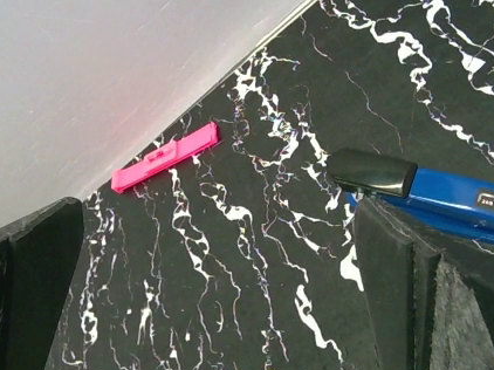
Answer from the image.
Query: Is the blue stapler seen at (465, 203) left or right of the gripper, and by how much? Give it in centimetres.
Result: right by 14.6 cm
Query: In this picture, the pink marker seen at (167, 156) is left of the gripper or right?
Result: left
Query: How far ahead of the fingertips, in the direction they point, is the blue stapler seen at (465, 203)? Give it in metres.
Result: 0.072 m
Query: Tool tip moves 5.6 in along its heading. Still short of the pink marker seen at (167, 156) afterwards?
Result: yes
